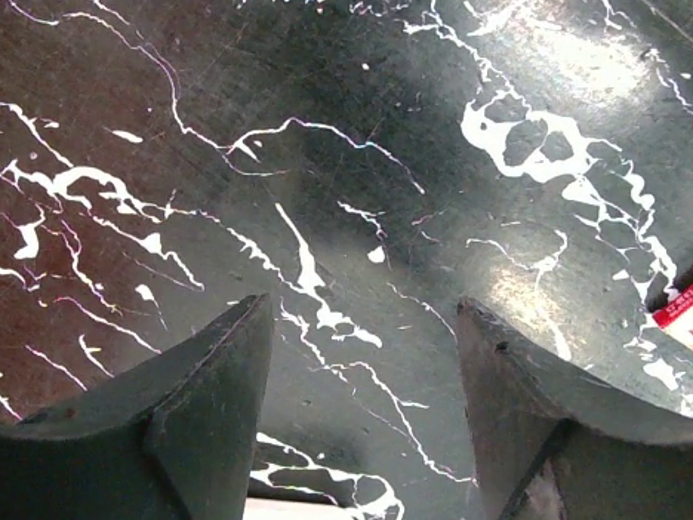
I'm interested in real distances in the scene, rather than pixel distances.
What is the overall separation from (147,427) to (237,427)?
0.157 feet

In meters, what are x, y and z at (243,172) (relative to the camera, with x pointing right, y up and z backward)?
(-0.035, 0.030, -0.199)

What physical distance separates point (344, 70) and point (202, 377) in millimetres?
119

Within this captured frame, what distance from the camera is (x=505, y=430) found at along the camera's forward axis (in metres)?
0.100

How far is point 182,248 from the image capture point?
214 mm

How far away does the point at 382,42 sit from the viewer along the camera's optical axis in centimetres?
17.6

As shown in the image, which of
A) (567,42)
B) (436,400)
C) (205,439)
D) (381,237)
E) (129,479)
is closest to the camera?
(129,479)

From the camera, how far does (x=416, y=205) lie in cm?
19.4

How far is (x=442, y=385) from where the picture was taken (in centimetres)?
21.9

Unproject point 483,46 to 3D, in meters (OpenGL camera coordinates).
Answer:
(0.042, 0.065, -0.172)

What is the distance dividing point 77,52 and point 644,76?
182 millimetres

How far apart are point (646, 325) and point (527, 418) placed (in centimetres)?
13.6

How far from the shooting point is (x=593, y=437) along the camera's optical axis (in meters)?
0.063

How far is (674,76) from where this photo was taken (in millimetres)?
166

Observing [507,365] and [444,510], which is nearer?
[507,365]

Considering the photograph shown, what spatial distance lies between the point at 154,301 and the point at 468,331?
0.439 ft

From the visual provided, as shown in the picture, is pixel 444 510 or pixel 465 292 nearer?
pixel 465 292

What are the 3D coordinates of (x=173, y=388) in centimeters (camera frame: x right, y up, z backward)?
(-2.6, -1.9, -8.8)

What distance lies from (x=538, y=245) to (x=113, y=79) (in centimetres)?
15.3

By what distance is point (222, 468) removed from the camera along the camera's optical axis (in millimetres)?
107

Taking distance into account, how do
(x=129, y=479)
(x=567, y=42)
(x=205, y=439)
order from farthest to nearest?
(x=567, y=42) → (x=205, y=439) → (x=129, y=479)

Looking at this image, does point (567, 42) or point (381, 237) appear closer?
point (567, 42)

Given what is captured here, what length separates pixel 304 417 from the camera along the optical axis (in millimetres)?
234
